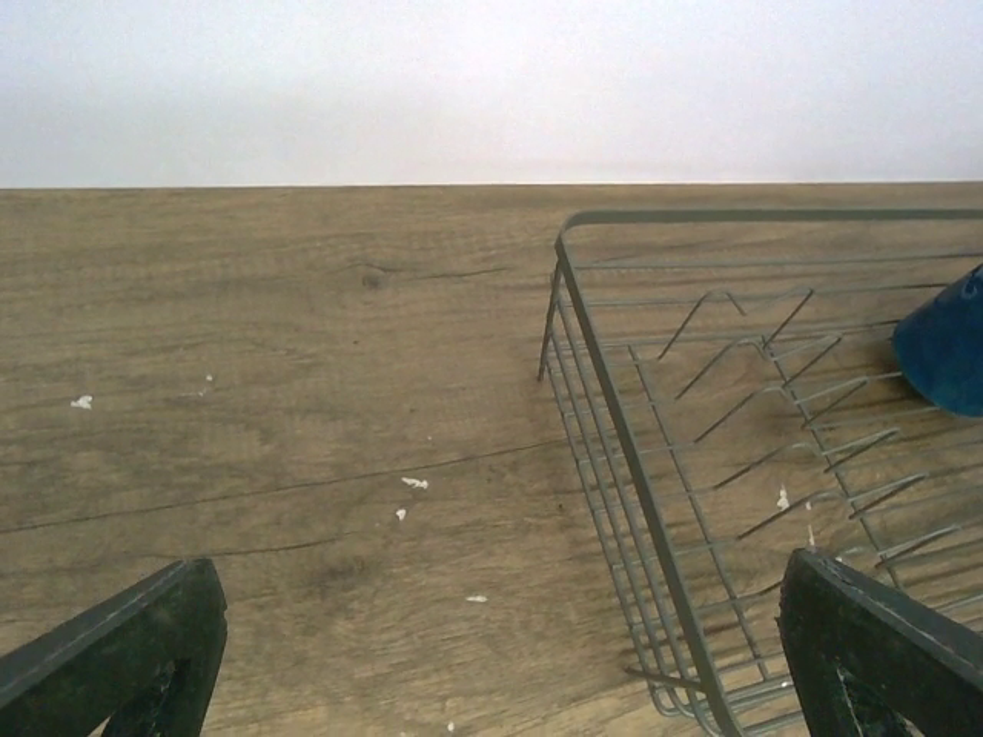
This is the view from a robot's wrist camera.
What is the remaining forward travel for the fingers to reach the dish rack at 745,423 in cm? Round it.
28
Compute the distance along the gripper's forward axis from the finger tips to the blue mug at 937,341. Use cm. Round it.
30
Q: lateral offset of the blue mug at 937,341 from the end effector's fingertips. Use cm. Round it.
30 to the right
